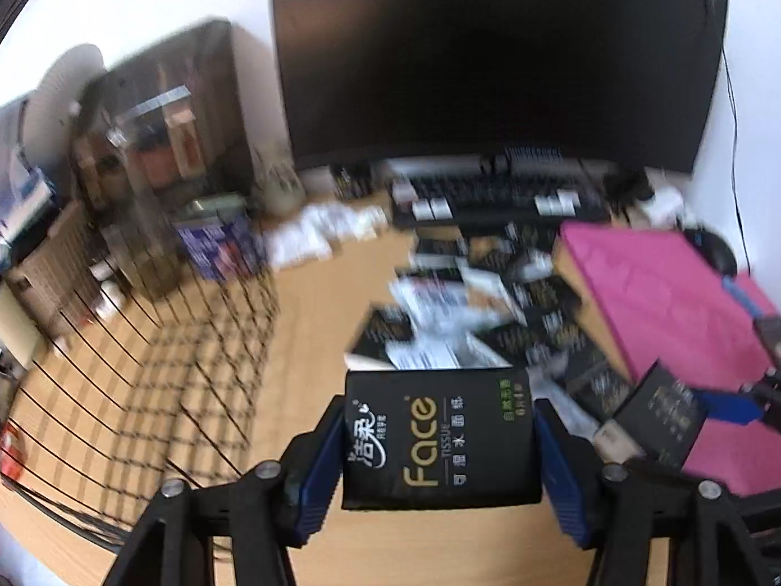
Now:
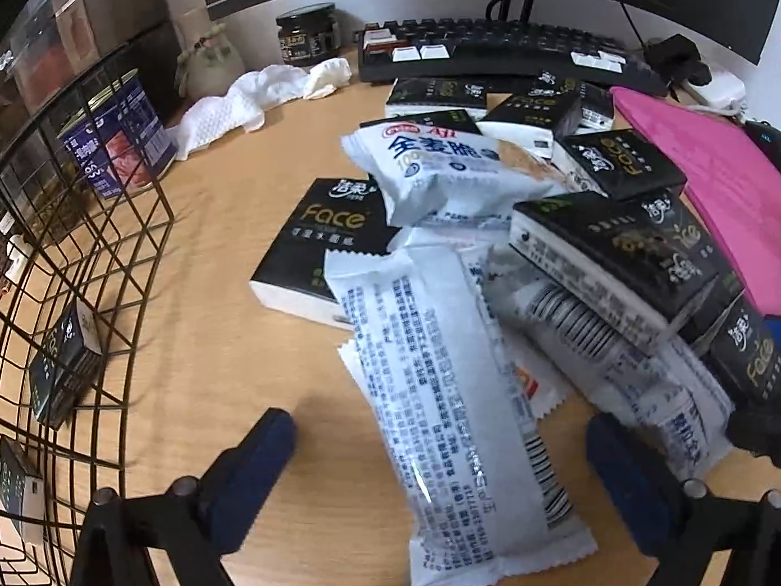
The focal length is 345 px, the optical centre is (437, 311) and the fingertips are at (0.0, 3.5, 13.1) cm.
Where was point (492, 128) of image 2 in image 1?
[469, 278]
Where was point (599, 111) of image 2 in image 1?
[543, 252]
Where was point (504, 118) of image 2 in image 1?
[478, 268]
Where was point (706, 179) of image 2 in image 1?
[620, 290]
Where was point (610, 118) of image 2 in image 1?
[550, 258]
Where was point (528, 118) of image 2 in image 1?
[491, 269]
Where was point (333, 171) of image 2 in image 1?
[380, 295]
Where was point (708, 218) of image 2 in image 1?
[612, 322]
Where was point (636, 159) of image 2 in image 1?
[550, 297]
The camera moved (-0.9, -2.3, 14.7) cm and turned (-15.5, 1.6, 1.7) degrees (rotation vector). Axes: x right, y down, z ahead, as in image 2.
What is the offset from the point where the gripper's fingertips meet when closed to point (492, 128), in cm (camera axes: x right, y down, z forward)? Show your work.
Same point in image 1: (469, 278)
Lens distortion: too large to triangulate
Depth by eye: about 16.7 cm
Right of the camera: about 3.0 cm
Down from the camera: about -9.9 cm
From the fingertips = (right, down, depth) - fingertips = (3.0, -9.9, 16.7) - (0.0, 3.5, 13.1) = (3.0, -13.4, 3.6) cm
If I closed now, would that point be between the fingertips? no
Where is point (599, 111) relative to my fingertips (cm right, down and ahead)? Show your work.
Same point in image 1: (543, 252)
Lens distortion: too large to triangulate
Depth by eye: about 19.1 cm
Right of the camera: about 11.3 cm
Down from the camera: about -13.9 cm
From the fingertips = (right, down, depth) - fingertips = (11.3, -13.9, 19.1) - (0.0, 3.5, 13.1) = (11.3, -17.4, 6.0) cm
If I closed now, would that point be between the fingertips? no
